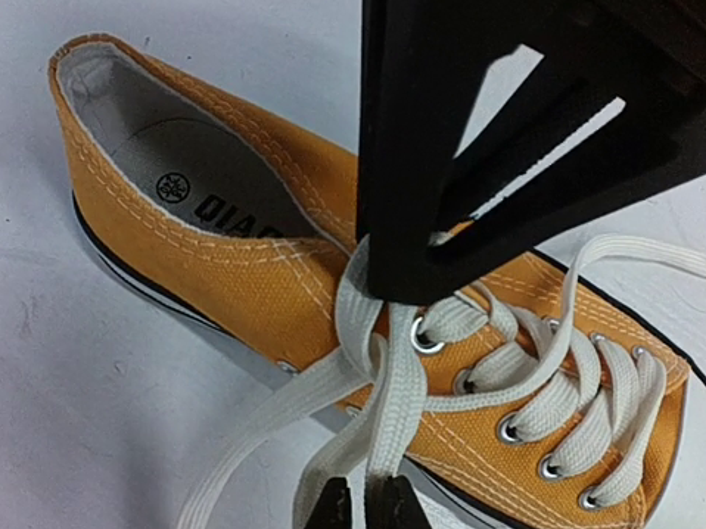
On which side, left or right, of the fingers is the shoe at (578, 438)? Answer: Right
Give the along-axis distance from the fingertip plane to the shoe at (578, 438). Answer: 16 mm
